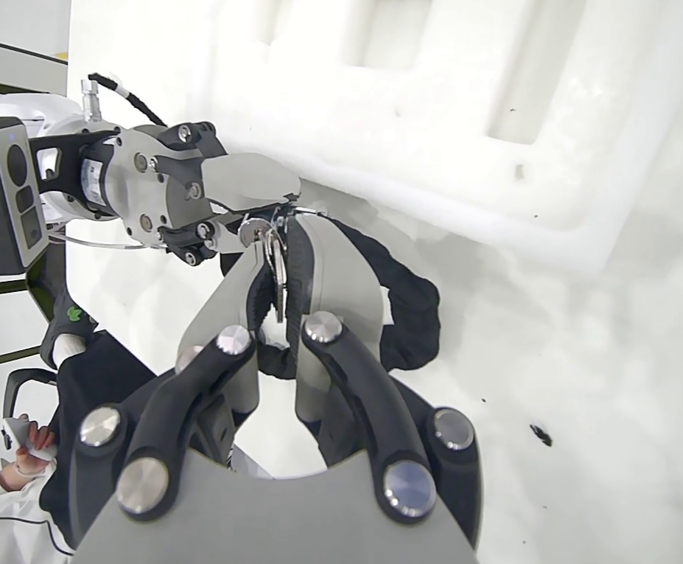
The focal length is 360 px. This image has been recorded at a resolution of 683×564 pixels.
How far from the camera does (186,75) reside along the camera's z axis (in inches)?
12.59

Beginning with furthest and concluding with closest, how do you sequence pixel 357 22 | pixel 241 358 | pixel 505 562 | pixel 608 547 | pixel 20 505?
pixel 20 505, pixel 505 562, pixel 608 547, pixel 357 22, pixel 241 358

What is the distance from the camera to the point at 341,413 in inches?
3.31

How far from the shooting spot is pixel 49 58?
127.8cm

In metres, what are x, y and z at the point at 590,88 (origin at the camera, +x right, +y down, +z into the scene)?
(0.111, -0.085, 0.158)

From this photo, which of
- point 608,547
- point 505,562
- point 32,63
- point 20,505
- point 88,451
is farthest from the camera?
point 32,63

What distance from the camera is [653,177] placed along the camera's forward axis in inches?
7.10

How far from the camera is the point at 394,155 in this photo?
205 millimetres

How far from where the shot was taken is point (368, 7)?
204 mm

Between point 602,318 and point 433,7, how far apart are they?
0.191 metres

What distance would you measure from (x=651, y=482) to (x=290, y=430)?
25.8 cm

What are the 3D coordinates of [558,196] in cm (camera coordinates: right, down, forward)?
(10.0, -4.0, 17.3)

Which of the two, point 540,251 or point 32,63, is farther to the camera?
point 32,63

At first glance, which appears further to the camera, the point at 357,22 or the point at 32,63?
the point at 32,63

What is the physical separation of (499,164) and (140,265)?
0.424 meters

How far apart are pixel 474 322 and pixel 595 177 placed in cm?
11.0

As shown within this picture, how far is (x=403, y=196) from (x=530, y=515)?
0.220 metres

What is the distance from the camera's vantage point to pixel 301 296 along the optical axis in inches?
4.35

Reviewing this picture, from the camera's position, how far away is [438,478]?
2.76 inches

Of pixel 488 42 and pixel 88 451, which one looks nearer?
pixel 88 451

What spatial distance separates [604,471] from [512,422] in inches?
2.07

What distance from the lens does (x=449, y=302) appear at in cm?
24.5

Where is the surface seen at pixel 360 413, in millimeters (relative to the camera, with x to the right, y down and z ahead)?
(3, 27, 76)
